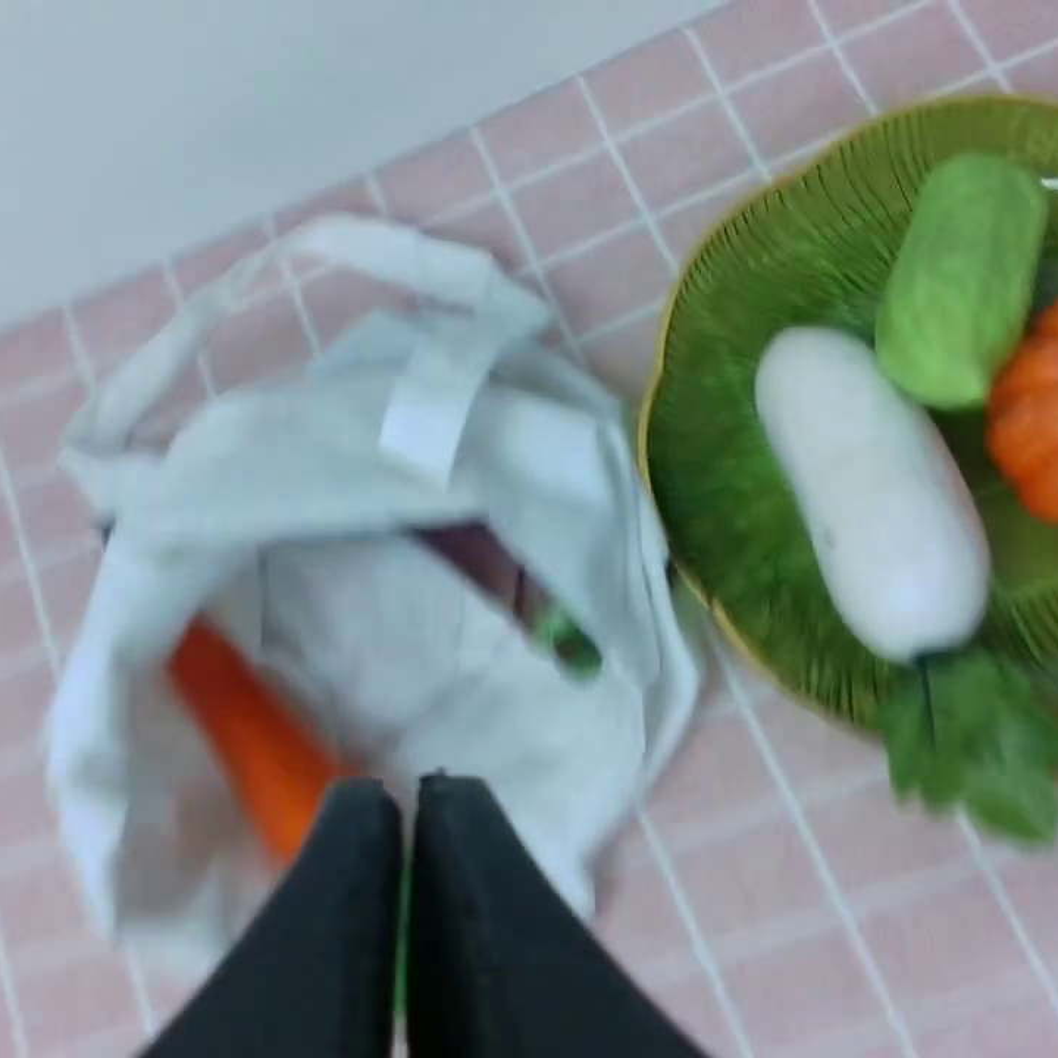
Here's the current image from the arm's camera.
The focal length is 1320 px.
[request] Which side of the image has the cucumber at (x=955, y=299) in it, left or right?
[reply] right
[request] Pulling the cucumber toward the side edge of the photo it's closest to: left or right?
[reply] right
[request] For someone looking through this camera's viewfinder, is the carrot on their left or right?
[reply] left
